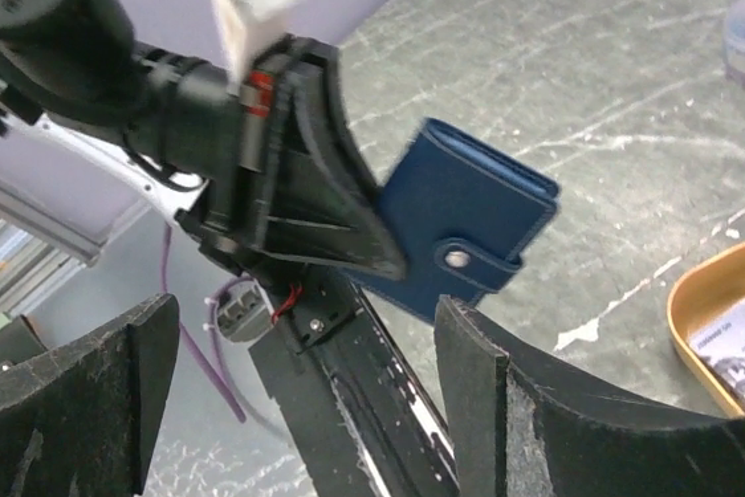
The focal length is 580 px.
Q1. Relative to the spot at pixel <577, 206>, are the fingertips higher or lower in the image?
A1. Lower.

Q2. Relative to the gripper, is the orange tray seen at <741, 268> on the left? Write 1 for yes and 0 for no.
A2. 0

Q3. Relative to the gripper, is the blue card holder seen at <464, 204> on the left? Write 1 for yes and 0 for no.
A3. 0

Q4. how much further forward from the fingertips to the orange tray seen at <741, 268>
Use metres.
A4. 0.147 metres.

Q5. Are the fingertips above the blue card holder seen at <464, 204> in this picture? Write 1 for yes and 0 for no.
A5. 0.

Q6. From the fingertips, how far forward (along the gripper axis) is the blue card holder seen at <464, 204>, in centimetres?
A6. 11.2 centimetres.

